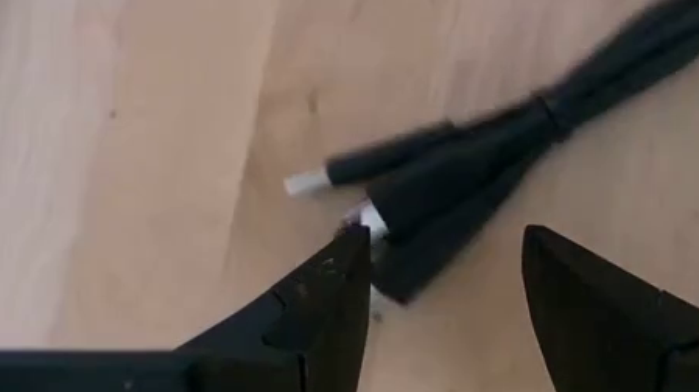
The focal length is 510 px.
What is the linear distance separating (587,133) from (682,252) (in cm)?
3.8

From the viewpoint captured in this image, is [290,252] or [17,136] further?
[17,136]

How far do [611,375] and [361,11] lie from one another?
0.111 meters

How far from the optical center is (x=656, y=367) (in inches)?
2.29

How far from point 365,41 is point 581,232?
0.078 m

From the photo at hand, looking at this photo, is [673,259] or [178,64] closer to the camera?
[673,259]

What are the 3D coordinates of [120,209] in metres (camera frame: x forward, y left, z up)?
(0.156, 0.067, -0.004)

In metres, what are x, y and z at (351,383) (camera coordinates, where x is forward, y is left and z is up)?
(0.088, -0.001, -0.032)

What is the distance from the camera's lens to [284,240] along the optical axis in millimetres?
144

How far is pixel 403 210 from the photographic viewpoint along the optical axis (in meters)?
0.125

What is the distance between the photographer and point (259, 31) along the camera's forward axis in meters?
0.148

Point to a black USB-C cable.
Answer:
(522, 157)

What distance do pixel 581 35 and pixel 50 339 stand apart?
0.576ft

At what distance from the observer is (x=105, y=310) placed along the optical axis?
0.513 feet

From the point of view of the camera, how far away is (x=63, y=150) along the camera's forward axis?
0.530 ft

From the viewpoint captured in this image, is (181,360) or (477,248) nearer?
(181,360)

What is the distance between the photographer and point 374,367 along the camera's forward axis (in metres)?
0.137

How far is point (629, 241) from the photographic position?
122 mm
